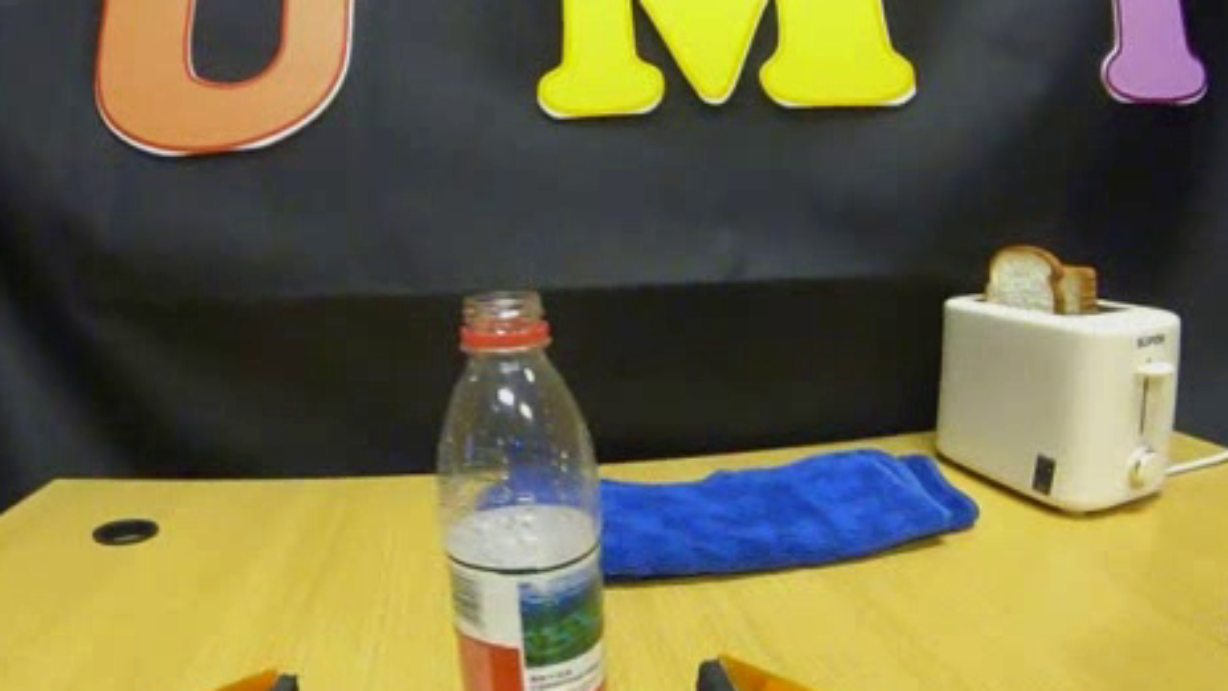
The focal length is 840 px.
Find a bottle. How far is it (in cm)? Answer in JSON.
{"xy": [509, 459], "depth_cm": 26.7}
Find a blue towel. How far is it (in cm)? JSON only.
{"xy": [840, 506], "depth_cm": 51.4}
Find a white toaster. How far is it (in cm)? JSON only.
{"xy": [1052, 379], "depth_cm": 50.6}
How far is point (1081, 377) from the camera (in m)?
0.478
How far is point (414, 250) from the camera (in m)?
0.686
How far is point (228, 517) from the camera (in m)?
0.611
